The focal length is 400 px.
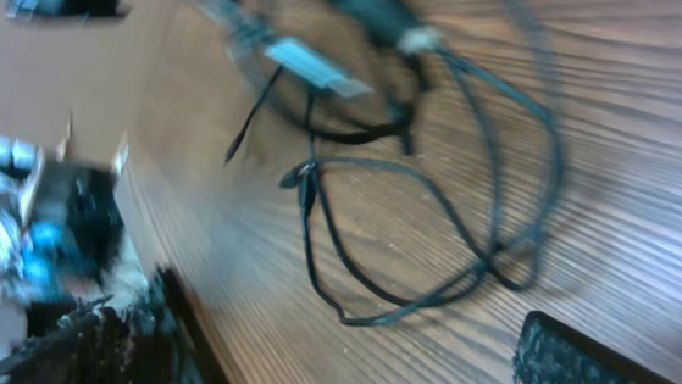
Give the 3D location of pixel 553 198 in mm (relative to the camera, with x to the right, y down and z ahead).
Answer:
(109, 3, 205)

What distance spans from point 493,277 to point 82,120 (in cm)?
82.4

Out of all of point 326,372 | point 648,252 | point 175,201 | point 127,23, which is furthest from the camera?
point 127,23

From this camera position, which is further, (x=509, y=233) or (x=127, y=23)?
(x=127, y=23)

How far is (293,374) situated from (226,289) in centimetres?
13.9

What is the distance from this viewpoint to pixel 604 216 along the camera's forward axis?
0.616 ft

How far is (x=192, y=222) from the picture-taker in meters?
0.515

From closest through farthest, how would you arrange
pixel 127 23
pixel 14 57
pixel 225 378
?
pixel 225 378 → pixel 14 57 → pixel 127 23

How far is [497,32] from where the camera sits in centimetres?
24.7

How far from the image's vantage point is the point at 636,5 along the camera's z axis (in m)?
0.195

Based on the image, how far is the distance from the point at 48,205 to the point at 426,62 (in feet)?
11.701

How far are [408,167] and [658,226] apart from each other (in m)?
0.140

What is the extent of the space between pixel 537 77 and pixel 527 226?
0.275 feet

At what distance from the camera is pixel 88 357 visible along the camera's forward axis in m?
0.079

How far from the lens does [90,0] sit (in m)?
0.168

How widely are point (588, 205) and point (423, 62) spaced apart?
14.7 cm

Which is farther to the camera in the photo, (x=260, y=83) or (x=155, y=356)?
(x=260, y=83)

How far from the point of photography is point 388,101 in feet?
0.989

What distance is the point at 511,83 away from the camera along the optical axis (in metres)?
0.233

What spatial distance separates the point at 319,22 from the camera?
0.391 meters

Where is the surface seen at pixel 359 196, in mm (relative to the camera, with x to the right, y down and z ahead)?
(14, 4, 305)

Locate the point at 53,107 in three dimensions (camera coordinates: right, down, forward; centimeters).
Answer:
(-54.5, -16.0, 72.2)

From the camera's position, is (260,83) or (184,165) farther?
(184,165)
